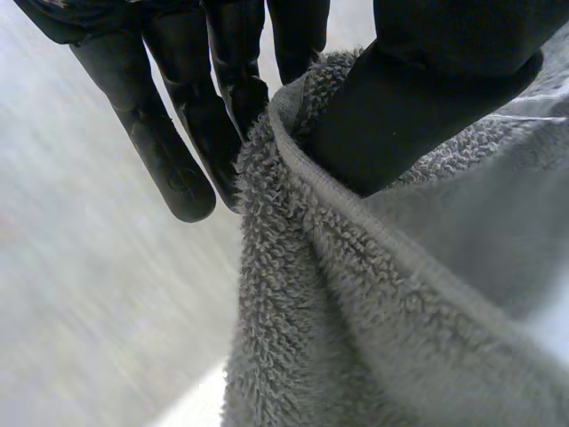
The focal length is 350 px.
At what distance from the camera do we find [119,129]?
60.5cm
